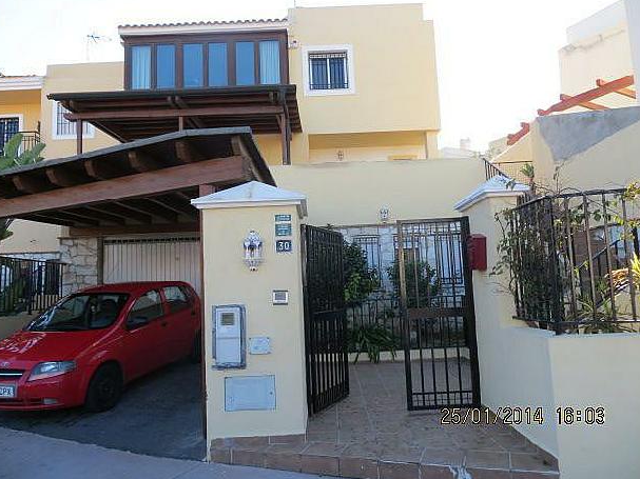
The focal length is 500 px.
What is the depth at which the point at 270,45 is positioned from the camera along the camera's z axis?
13512mm

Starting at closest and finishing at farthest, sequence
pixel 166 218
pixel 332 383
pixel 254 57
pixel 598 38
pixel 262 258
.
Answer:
pixel 262 258 → pixel 332 383 → pixel 166 218 → pixel 254 57 → pixel 598 38

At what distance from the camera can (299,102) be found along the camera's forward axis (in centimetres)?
1360

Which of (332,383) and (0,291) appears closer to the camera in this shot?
(332,383)

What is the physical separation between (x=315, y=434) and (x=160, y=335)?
3460 millimetres

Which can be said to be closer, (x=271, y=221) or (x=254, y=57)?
(x=271, y=221)

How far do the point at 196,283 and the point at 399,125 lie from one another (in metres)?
6.92

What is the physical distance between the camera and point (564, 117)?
1096 centimetres

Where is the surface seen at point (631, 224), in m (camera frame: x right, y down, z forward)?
(2.63, -0.13, 4.22)

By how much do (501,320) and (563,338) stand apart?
1.00m

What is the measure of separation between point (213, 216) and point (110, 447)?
262 centimetres

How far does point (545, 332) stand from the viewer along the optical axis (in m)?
4.24

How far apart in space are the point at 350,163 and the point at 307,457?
736 centimetres

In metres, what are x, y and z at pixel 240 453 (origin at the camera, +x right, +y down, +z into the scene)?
(-0.73, 1.97, 4.57)

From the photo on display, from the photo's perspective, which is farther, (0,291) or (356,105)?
(356,105)

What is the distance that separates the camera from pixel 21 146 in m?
14.2

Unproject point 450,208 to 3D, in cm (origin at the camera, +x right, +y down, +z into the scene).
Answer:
(279, -65, 1063)

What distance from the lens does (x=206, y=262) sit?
491 cm

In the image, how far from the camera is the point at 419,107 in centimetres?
1374

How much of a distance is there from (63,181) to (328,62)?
376 inches

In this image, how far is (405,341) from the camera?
5.49 metres

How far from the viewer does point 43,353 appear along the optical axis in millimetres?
5835

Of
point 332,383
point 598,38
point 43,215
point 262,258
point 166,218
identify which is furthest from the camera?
point 598,38
